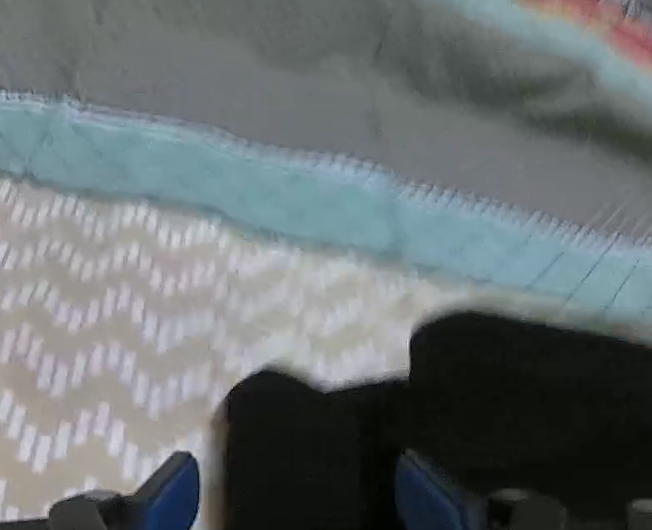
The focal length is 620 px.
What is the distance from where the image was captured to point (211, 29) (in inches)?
19.29

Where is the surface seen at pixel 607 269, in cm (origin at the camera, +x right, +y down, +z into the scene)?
(22.6, 0.0, 46.2)

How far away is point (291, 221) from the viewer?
0.377m

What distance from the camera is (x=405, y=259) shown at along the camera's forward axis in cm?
38.6

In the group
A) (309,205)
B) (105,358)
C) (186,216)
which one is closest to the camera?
(105,358)

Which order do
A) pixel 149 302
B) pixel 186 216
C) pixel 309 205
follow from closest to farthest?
1. pixel 149 302
2. pixel 186 216
3. pixel 309 205

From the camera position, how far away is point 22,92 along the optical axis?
38.7 cm

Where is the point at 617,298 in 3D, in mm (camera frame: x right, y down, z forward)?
(224, 22, 439)

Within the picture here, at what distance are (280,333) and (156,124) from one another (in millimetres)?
189

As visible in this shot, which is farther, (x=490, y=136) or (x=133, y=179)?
(x=490, y=136)

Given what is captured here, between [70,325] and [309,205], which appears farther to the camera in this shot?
[309,205]

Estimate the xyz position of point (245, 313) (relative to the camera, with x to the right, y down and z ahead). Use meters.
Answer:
(-0.040, 0.024, 0.307)

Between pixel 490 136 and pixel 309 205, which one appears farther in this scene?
pixel 490 136

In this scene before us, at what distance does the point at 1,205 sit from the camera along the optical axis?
30.5cm

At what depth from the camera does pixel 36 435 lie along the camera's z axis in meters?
0.216

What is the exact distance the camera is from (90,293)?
0.917ft

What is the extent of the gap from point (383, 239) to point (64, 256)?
7.69 inches

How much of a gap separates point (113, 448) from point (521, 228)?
13.61 inches

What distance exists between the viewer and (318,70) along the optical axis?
1.677 feet

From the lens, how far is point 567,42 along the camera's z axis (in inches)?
22.92

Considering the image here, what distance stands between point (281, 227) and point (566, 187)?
0.294 m

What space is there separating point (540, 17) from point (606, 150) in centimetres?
15.6

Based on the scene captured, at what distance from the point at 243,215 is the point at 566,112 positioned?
1.228 feet
